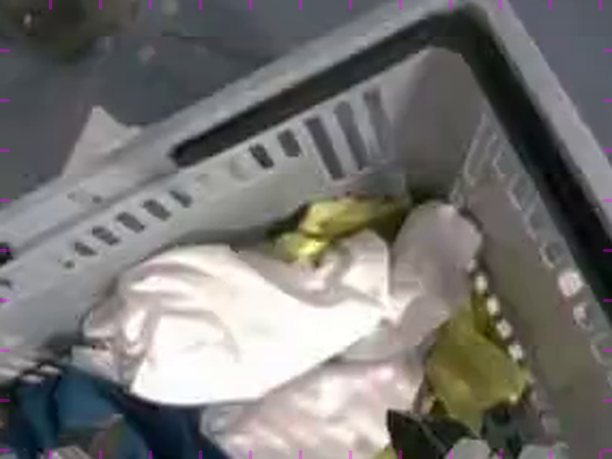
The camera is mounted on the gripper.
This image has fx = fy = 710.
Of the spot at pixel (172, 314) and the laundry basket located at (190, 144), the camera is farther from the spot at pixel (172, 314).
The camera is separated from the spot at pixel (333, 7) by 56.0cm.
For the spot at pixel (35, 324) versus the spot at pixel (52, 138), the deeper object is the spot at pixel (52, 138).
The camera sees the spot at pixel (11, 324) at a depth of 41.1cm.
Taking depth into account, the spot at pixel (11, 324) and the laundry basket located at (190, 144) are 17.4cm apart.
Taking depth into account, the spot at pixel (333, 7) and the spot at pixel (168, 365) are 31.3cm apart.
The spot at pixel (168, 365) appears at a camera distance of 39.5cm.
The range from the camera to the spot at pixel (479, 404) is 42.7cm.
